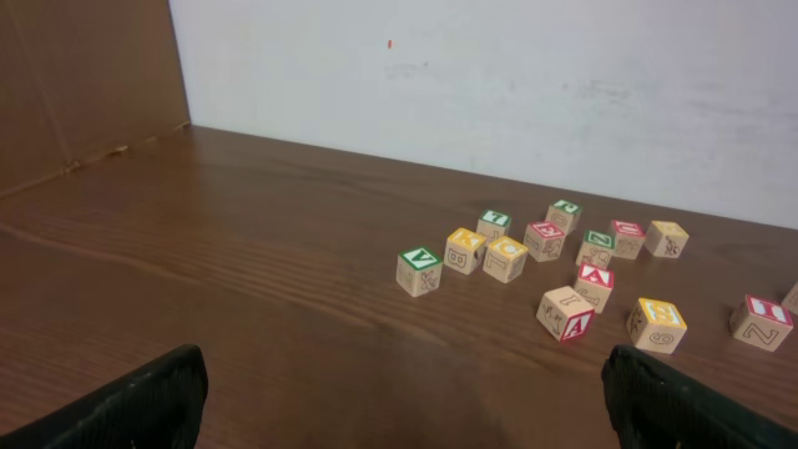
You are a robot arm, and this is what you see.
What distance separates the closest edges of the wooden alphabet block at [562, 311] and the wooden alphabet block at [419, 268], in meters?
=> 0.087
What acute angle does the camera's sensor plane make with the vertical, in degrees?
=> 31
